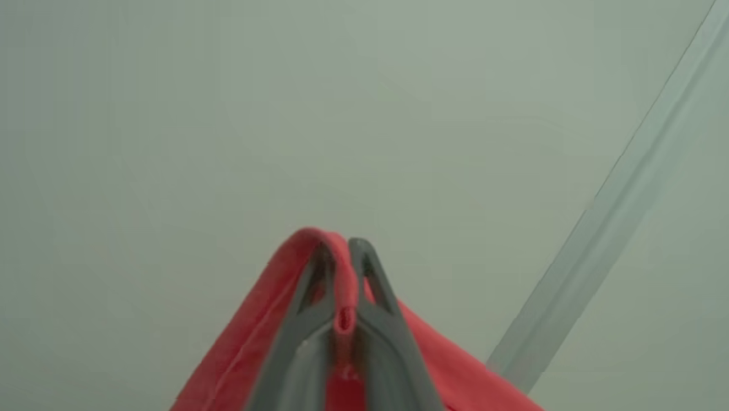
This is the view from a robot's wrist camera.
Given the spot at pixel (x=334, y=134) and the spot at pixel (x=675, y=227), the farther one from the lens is the spot at pixel (x=675, y=227).
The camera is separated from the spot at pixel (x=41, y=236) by 0.315 m.
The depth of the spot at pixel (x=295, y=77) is 0.365 m.
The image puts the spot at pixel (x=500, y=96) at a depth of 0.425 m.
